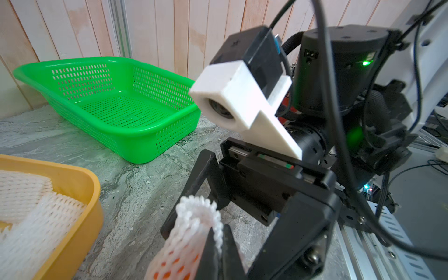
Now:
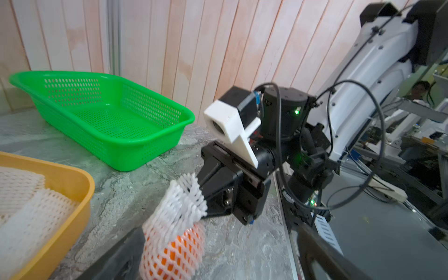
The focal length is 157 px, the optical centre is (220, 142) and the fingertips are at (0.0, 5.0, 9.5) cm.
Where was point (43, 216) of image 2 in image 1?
[50, 225]
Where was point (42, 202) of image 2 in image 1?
[48, 209]
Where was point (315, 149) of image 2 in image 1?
[389, 122]
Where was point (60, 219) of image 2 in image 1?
[69, 227]
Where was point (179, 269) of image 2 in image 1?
out of view
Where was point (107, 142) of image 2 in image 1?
[115, 134]
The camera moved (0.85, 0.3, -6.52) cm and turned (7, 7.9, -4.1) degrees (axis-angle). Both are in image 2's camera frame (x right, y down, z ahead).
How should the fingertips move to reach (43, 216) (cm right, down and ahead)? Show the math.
In image 1: (50, 225)
Lens distortion: small
Without the rotation = (50, 225) rotated by (-7, -7.9, 4.1) degrees = (-33, 255)
Disparity in x = -33 − 43 = -76 px
Pixels from centre = -33 − 220 = -253 px
Depth = (focal length × move right − pixels from centre × move ahead) ÷ disparity = (157 × 0.85 − (-253) × (-6.52)) ÷ (-76) = (133.45 − 1649.56) ÷ (-76) = -1516.11 ÷ (-76) = 19.9 cm
Right of the camera ≈ -22.5 cm
Down from the camera ≈ 8.8 cm
Offset = (right, down, depth) − fingertips = (-22.5, 8.8, 19.9) − (0.0, 5.0, 9.5) = (-22.5, 3.8, 10.4) cm
Between the fingers? no
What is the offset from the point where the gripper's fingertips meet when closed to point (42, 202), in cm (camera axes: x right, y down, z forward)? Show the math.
In image 1: (48, 209)
Lens distortion: small
Without the rotation = (48, 209) rotated by (-7, -7.9, 4.1) degrees = (-30, 233)
Disparity in x = -30 − 42 = -72 px
Pixels from centre = -30 − 220 = -250 px
Depth = (focal length × move right − pixels from centre × move ahead) ÷ disparity = (157 × 0.85 − (-250) × (-6.52)) ÷ (-72) = (133.45 − 1630) ÷ (-72) = -1496.55 ÷ (-72) = 20.8 cm
Right of the camera ≈ -23.6 cm
Down from the camera ≈ 7.4 cm
Offset = (right, down, depth) − fingertips = (-23.6, 7.4, 20.8) − (0.0, 5.0, 9.5) = (-23.6, 2.4, 11.3) cm
Between the fingers? no
